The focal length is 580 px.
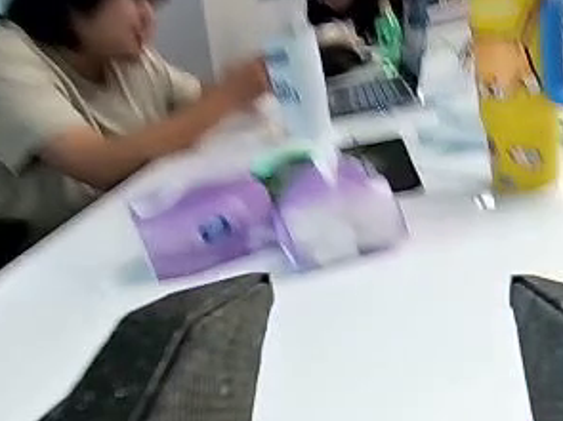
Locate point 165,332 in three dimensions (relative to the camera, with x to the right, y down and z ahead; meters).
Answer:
(-0.014, 0.015, 0.074)

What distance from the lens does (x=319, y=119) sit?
0.957 m

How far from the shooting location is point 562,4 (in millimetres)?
452

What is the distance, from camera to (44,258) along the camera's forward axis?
67.1cm

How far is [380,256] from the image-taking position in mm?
476

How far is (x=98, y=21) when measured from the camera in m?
1.146

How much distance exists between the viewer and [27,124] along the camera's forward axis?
1.038 metres

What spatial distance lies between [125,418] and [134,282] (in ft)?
1.639

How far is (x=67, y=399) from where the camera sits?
0.066 meters

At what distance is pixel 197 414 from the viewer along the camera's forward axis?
71 mm

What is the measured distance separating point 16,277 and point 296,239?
0.327 meters

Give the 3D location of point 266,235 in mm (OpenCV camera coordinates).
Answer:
(-13, 24, 543)

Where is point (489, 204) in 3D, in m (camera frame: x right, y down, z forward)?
(0.197, -0.006, 0.526)

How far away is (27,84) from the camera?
1.066 m
